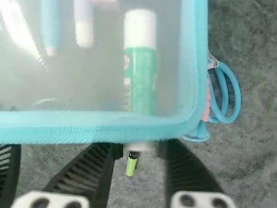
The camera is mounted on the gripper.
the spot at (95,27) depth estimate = 164 mm
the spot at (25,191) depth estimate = 245 mm
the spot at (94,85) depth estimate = 175 mm
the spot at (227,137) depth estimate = 208 mm
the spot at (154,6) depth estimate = 164 mm
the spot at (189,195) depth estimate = 76 mm
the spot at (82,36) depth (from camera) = 167 mm
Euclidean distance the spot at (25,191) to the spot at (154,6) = 262 mm
